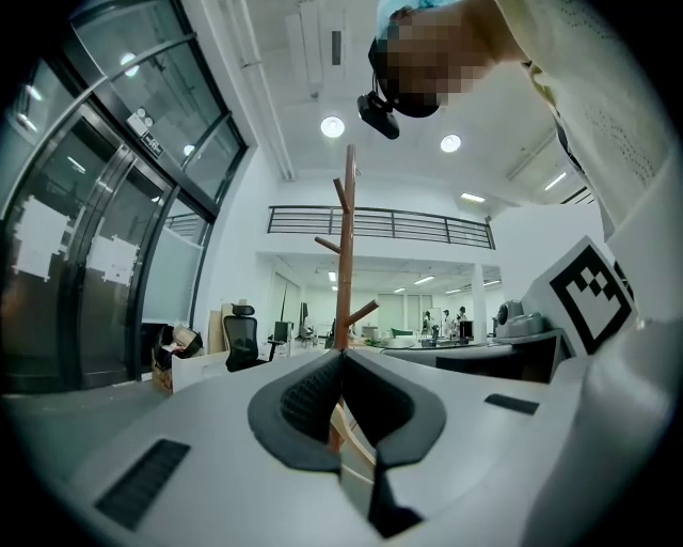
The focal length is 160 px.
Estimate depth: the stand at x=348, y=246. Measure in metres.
Looks like 0.40 m.
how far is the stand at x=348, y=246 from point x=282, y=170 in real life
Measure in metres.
About 5.27 m, straight-line.
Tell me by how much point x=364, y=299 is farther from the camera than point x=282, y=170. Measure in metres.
2.94 m.
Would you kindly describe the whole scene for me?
This is a wide, fisheye view of a bright indoor space with white walls, ceiling lights and a railed upper level. A tall brown rack with short pegs stands ahead of the gripper, with an office area behind it. Glass doors are on the left, and a person leans in from the upper right.
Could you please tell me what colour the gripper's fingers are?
Black
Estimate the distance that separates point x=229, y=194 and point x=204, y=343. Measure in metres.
About 2.80 m, straight-line.
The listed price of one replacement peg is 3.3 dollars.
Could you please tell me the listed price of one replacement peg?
3.3 dollars
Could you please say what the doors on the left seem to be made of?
Glass with dark frames
